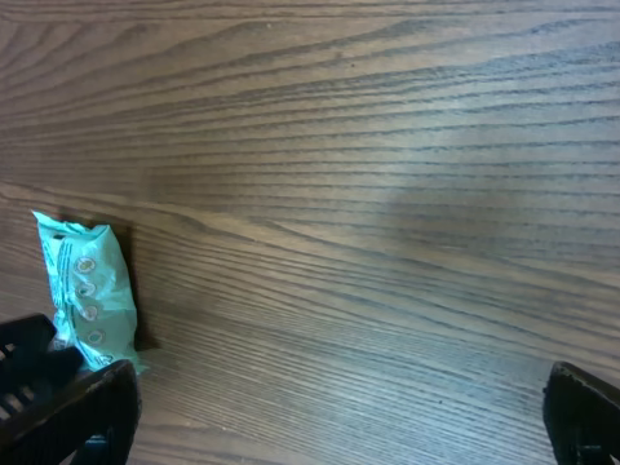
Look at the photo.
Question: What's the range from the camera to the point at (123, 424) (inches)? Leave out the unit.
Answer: 3.6

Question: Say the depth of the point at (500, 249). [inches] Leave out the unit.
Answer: 8.7

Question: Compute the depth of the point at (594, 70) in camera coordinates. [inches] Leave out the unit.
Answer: 7.5

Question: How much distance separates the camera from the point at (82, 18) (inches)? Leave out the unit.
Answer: 12.1

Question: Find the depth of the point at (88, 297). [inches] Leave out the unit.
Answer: 11.8

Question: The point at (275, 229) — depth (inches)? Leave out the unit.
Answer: 10.7

